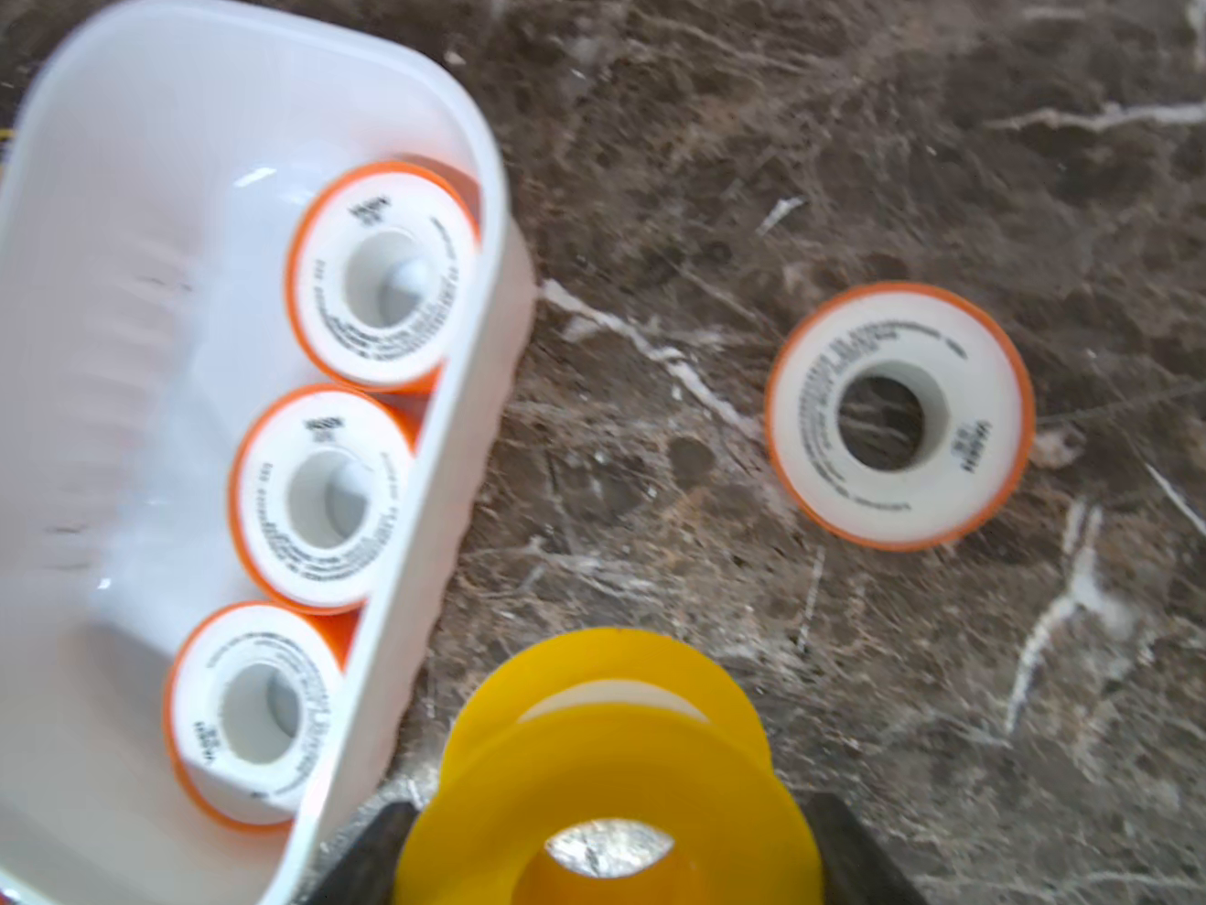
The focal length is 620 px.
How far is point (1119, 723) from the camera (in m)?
0.18
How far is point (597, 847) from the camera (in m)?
0.21
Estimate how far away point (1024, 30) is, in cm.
19.8
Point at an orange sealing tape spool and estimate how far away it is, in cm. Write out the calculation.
Pixel: (909, 335)
Edge pixels: (766, 416), (1034, 416)
Size in pixels = 1034 - 766 = 268 px
Physical size ≈ 7.3 cm
Depth = focal length * physical size / size in pixels = 620 * 7.3 / 268 = 16.9 cm
